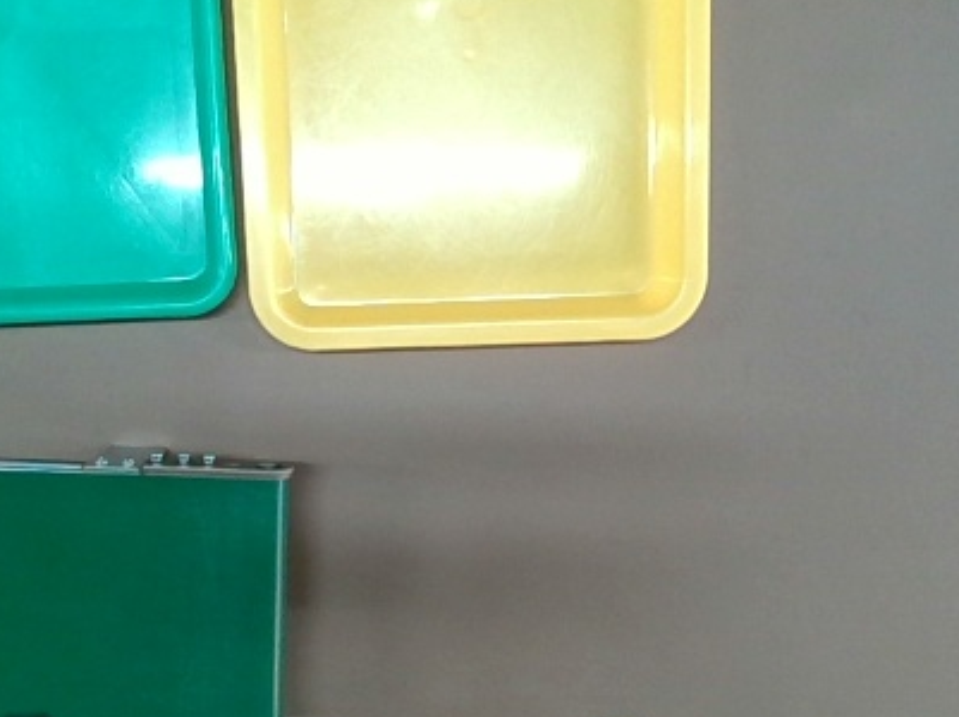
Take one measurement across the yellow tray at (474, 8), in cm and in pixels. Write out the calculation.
Real size ≈ 26.5 cm
Edge pixels: (237, 89), (706, 89)
Size in the image = 706 − 237 = 469 px
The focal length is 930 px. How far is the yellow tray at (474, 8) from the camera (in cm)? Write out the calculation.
Distance from the camera = focal length × real size ÷ size in the image = 930 × 26.5 ÷ 469 = 52.5 cm
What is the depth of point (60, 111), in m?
0.549
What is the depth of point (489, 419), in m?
0.572
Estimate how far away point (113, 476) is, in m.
0.507
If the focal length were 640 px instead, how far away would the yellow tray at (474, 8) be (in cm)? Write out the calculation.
Distance from the camera = focal length × real size ÷ size in the image = 640 × 26.5 ÷ 469 = 36.2 cm
